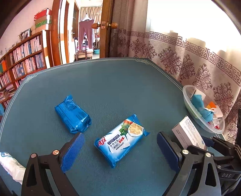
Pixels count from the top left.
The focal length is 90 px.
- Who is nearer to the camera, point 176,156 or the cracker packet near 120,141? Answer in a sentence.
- It's point 176,156.
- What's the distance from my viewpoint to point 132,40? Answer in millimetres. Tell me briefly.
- Estimated at 647 millimeters.
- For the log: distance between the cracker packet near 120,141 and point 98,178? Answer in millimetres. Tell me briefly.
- Estimated: 73 millimeters.
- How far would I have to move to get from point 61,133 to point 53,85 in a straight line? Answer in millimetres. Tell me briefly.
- 196 millimeters
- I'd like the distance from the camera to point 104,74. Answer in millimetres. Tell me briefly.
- Roughly 322 millimeters from the viewpoint.
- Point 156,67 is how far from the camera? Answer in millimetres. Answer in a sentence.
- It's 437 millimeters away.
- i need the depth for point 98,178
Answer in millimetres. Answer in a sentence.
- Point 98,178 sits about 107 millimeters away.
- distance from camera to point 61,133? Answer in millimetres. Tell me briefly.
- Close to 151 millimeters.
